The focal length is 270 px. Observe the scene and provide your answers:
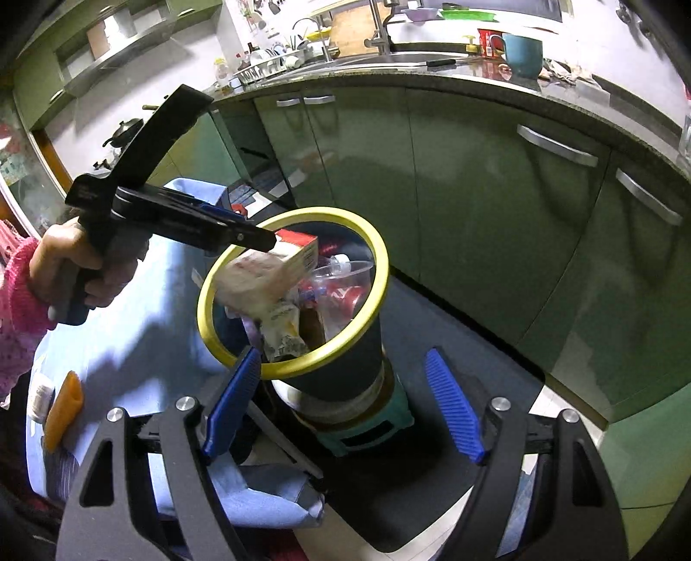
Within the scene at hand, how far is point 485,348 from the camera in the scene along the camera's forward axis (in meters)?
0.81

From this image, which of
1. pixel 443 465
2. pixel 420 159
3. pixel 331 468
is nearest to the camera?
pixel 420 159

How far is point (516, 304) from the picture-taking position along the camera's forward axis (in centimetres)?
59.5

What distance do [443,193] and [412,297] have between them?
1.736 feet

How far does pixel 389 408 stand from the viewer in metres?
0.52

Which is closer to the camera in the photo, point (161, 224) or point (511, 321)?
point (161, 224)

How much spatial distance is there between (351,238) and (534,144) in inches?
13.67

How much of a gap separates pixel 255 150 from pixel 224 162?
62.4 centimetres

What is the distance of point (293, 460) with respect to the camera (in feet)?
2.34

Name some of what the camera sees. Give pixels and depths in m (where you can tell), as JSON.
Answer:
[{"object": "blue cloth", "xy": [129, 327], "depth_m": 0.243}, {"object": "teal stool", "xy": [388, 423]}, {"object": "bin", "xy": [371, 263]}, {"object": "small white container", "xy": [39, 396]}, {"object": "orange sponge", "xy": [62, 409]}]

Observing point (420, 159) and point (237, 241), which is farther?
point (420, 159)

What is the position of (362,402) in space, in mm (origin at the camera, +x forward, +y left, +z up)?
(464, -40, -224)

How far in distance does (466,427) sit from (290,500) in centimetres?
30.4

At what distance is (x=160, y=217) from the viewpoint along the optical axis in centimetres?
13.3

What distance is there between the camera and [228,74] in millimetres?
1659

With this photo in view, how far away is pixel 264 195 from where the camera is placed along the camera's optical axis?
1.76m

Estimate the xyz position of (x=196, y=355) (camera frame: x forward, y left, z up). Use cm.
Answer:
(25.7, 16.1, -8.0)

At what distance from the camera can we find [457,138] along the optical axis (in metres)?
0.43
